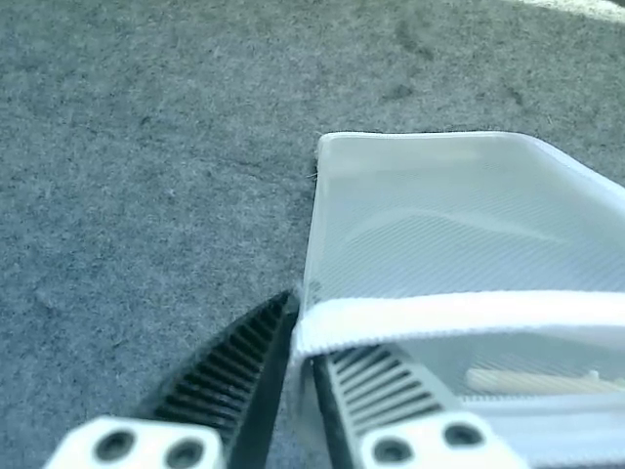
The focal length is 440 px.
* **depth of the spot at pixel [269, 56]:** 301 mm
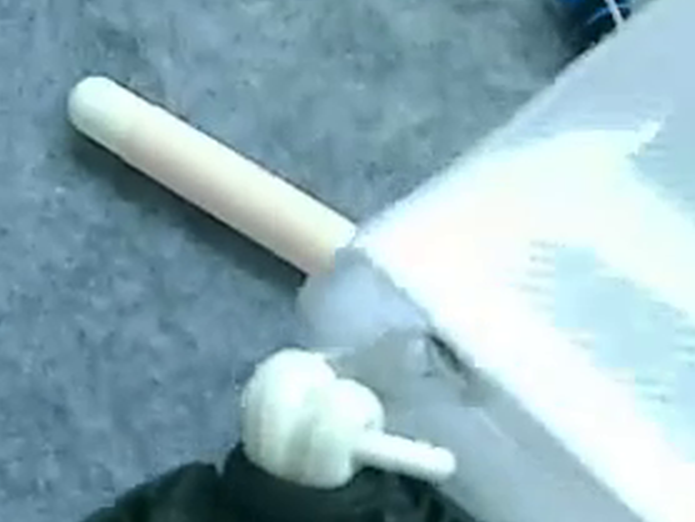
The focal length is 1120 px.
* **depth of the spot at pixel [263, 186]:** 205 mm
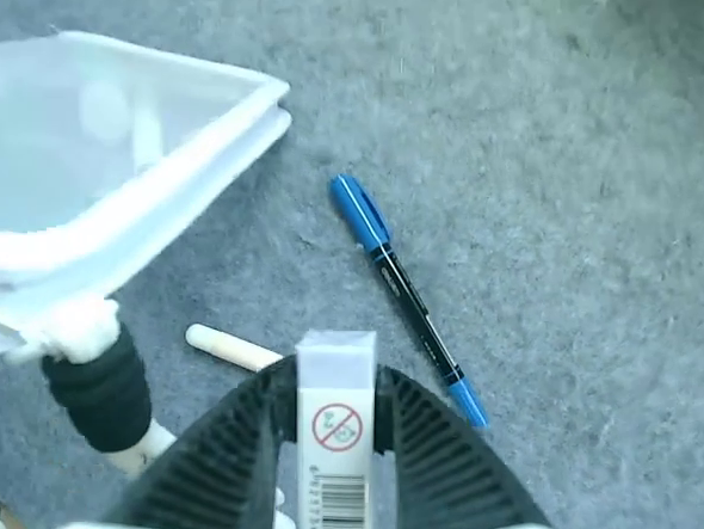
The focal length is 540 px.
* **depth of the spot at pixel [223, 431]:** 100 mm
